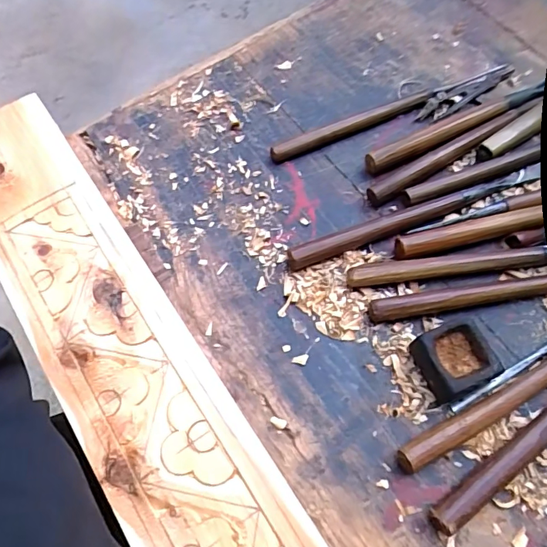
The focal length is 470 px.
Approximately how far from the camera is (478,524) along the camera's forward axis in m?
0.302

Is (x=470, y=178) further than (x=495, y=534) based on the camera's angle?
Yes

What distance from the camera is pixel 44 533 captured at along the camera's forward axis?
21.9cm

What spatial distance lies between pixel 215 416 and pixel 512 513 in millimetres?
204

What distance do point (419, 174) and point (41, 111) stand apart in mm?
350

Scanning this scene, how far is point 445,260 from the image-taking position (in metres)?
0.367

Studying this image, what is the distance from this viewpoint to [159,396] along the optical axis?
316 millimetres

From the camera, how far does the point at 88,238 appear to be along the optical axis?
1.213 ft

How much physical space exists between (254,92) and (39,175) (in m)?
0.216

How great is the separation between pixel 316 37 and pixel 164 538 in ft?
1.551

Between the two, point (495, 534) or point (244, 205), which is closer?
point (495, 534)

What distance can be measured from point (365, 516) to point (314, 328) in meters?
0.132

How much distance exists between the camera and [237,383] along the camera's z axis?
347 millimetres

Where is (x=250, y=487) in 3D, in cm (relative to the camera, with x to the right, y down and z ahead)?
(-1.4, 13.3, 29.0)

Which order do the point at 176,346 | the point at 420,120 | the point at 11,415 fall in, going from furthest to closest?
the point at 420,120
the point at 176,346
the point at 11,415

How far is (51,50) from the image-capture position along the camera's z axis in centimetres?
112.5

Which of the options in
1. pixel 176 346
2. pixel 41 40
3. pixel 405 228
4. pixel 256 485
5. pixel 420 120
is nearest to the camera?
pixel 256 485

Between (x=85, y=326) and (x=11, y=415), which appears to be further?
(x=85, y=326)

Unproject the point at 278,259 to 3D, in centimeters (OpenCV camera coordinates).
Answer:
(0.4, -1.2, 38.7)

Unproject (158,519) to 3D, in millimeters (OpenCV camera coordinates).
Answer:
(-71, 151, 287)

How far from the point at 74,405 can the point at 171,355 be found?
0.240ft

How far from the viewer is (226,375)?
34.7cm

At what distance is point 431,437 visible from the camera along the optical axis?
310 millimetres
